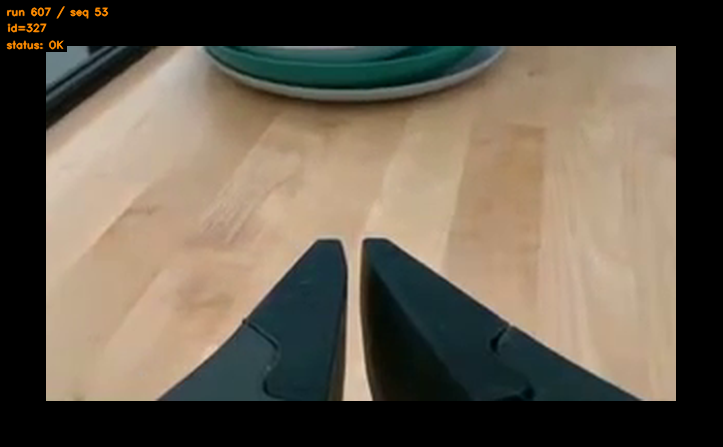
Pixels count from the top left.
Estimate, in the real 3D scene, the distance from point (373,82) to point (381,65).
1.5cm
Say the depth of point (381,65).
48.8cm
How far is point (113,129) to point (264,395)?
46.9cm
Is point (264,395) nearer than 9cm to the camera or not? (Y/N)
Y
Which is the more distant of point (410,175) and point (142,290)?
point (410,175)
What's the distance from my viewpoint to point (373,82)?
49.6cm
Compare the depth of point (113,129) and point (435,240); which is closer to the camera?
point (435,240)
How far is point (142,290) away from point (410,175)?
18.6cm
